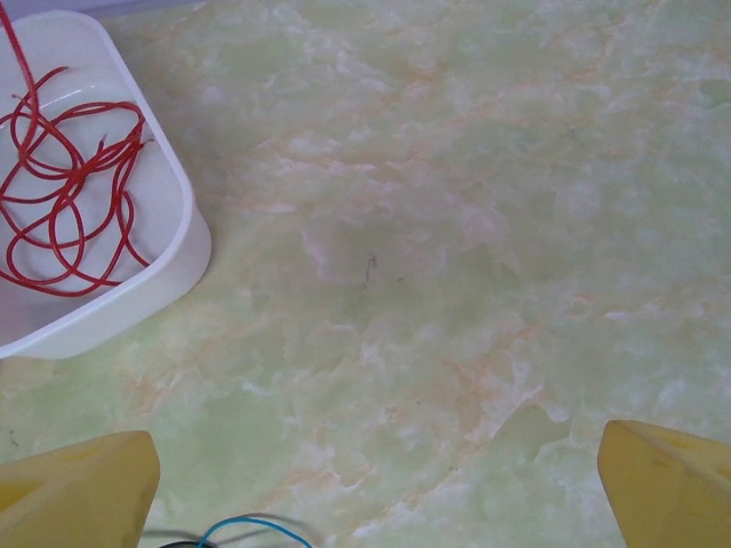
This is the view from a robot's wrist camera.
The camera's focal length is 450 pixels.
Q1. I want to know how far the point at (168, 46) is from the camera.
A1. Somewhere near 39.4 centimeters.

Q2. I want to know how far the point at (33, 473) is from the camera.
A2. Somewhere near 7.3 centimeters.

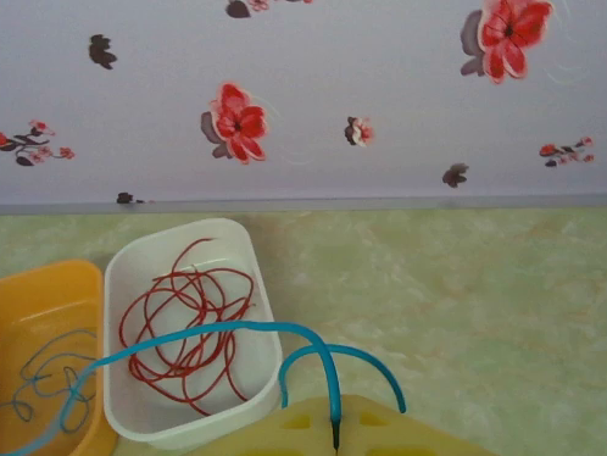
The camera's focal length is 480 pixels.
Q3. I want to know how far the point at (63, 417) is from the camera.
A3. Somewhere near 48.4 centimeters.

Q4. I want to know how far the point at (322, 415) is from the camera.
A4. Somewhere near 8.1 centimeters.

